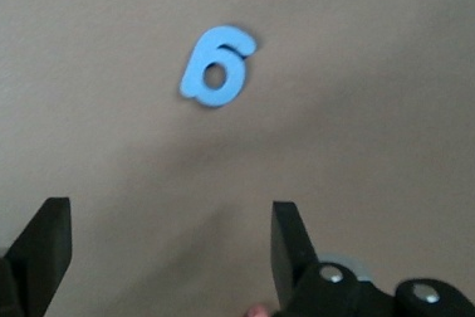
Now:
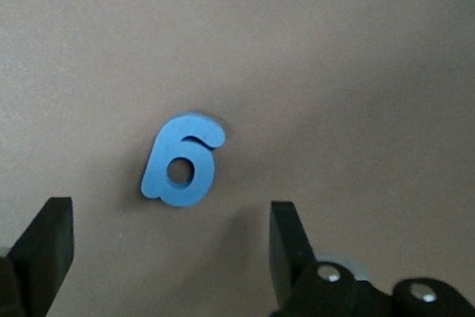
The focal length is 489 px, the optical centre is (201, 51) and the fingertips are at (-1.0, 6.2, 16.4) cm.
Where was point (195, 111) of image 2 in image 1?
[230, 24]
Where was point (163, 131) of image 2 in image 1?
[202, 39]
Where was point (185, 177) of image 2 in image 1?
[218, 80]
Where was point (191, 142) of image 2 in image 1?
[226, 50]
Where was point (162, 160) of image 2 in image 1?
[200, 65]
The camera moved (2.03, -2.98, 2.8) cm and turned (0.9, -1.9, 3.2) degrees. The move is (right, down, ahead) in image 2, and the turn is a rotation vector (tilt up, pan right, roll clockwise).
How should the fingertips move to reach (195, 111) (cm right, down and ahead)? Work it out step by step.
Match in image 1: (230, 24)
Lens distortion: small
Corrected for the turn = (230, 24) rotated by (-0.9, 1.9, -3.2) degrees = (245, 30)
Parallax in y = 30 − 111 = -81 px
Pixels from centre = 30 − 51 = -21 px
Depth = (focal length × move down − pixels from centre × move ahead) / parallax = (489 × (-2.98) − (-21) × 2.8) / (-81) = (-1457.22 − (-58.8)) / (-81) = -1398.42 / (-81) = 17.3 cm
Right of the camera = (x − centre x) × depth / focal length = (195 − 201) × 17.3 / 489 = -0.2 cm
Down from the camera = (y − centre y) × depth / focal length = (111 − 51) × 17.3 / 489 = 2.1 cm
Offset = (right, down, depth) − fingertips = (-0.2, 2.1, 17.3) − (-1.0, 6.2, 16.4) = (0.8, -4.1, 0.9) cm
Between the fingers? no
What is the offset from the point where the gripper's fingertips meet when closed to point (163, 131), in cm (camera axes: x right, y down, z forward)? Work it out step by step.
Match in image 1: (202, 39)
Lens distortion: small
Corrected for the turn = (202, 39) rotated by (-0.9, 1.9, -3.2) degrees = (218, 46)
Parallax in y = 46 − 131 = -85 px
Pixels from centre = 46 − 51 = -5 px
Depth = (focal length × move down − pixels from centre × move ahead) / parallax = (489 × (-2.98) − (-5) × 2.8) / (-85) = (-1457.22 − (-14)) / (-85) = -1443.22 / (-85) = 17.0 cm
Right of the camera = (x − centre x) × depth / focal length = (163 − 201) × 17.0 / 489 = -1.3 cm
Down from the camera = (y − centre y) × depth / focal length = (131 − 51) × 17.0 / 489 = 2.8 cm
Offset = (right, down, depth) − fingertips = (-1.3, 2.8, 17.0) − (-1.0, 6.2, 16.4) = (-0.3, -3.4, 0.6) cm
Between the fingers? no
